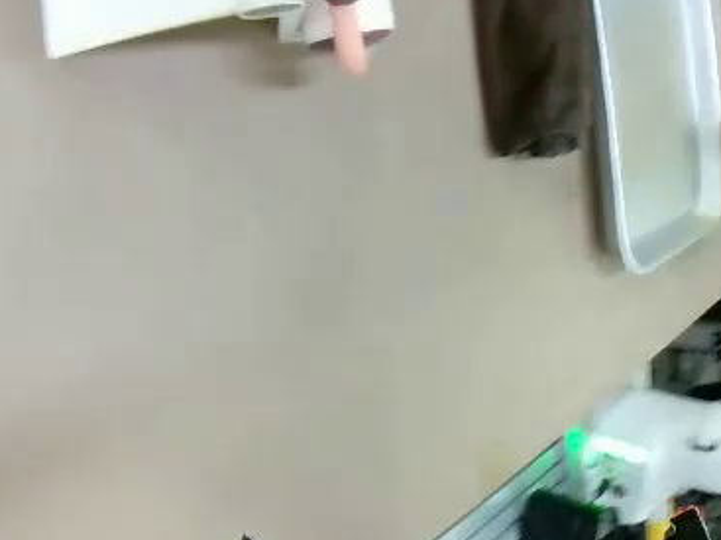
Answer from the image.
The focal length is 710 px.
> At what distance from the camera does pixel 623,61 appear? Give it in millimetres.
618 mm
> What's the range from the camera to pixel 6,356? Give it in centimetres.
27.2 cm
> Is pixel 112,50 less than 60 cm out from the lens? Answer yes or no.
Yes
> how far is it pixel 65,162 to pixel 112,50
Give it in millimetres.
55 mm
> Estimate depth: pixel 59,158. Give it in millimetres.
285 mm
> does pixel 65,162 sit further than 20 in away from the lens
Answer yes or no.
No
